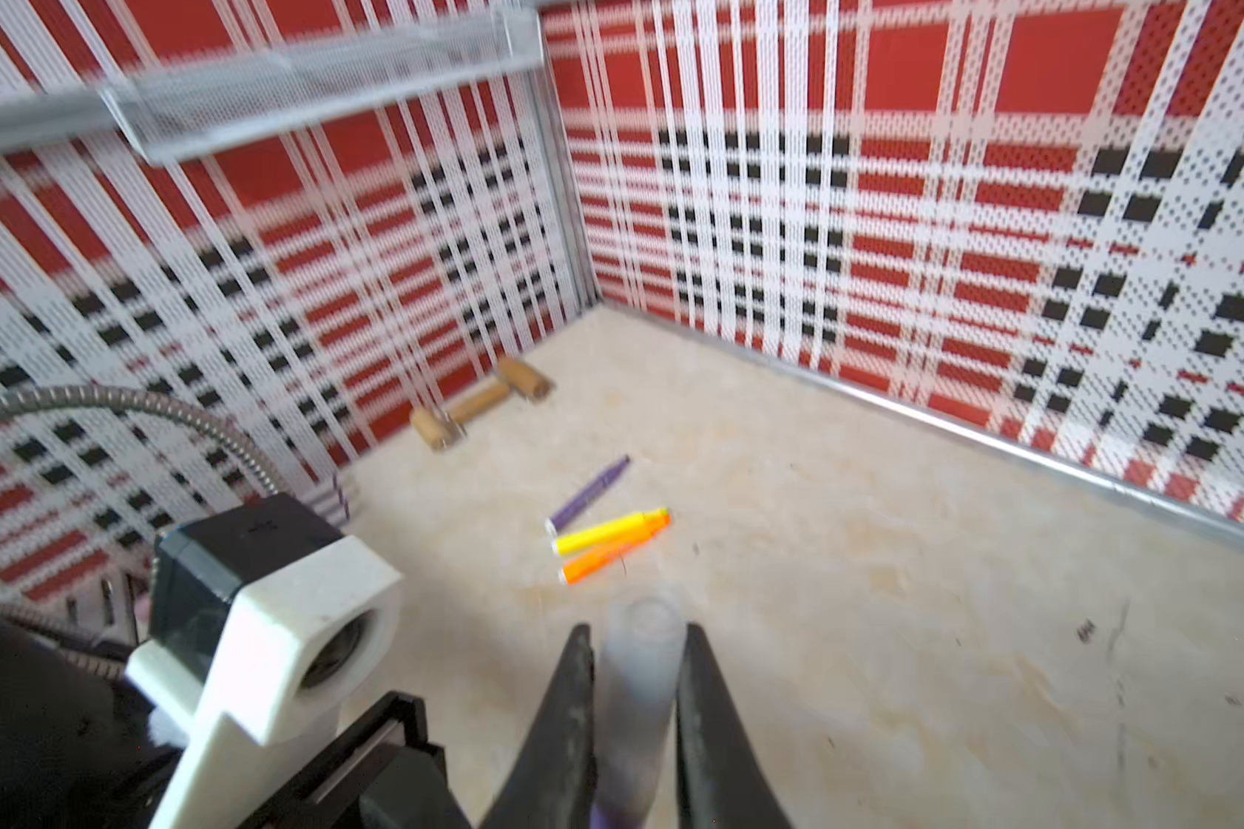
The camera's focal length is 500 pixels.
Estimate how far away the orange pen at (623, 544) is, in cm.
49.6
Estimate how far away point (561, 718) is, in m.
0.067
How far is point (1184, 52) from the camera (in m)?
0.345
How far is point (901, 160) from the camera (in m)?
0.504
